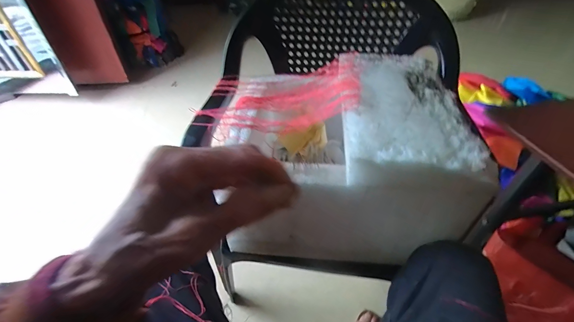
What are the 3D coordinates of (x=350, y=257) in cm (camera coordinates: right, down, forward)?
(9.9, 15.1, 42.5)

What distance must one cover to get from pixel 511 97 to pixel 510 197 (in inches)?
24.66

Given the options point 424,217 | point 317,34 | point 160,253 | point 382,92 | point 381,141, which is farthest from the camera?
point 317,34

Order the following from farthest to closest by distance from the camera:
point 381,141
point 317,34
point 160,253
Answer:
point 317,34
point 381,141
point 160,253

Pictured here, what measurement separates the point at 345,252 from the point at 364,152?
189mm

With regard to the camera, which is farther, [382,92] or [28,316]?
[382,92]

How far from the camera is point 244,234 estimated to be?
42.5 centimetres

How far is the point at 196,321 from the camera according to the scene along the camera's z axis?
297 mm

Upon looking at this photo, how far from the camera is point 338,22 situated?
558 millimetres

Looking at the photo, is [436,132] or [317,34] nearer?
[436,132]

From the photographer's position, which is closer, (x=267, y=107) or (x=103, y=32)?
(x=267, y=107)

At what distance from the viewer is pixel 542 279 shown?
1.824ft

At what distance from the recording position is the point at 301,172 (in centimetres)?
34.9

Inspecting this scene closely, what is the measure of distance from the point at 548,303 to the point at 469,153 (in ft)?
1.698

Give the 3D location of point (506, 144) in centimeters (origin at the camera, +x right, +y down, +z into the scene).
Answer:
(69.8, -5.1, 86.5)

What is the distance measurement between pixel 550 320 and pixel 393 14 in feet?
2.289

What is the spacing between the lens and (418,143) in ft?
1.020

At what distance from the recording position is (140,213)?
13.2 centimetres

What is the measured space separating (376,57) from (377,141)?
0.866 ft

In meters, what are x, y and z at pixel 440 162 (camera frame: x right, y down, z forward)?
(0.165, 0.002, 0.293)

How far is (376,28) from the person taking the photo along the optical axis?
0.546 metres

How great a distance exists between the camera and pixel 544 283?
1.832 feet

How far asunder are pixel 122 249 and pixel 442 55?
0.585 metres
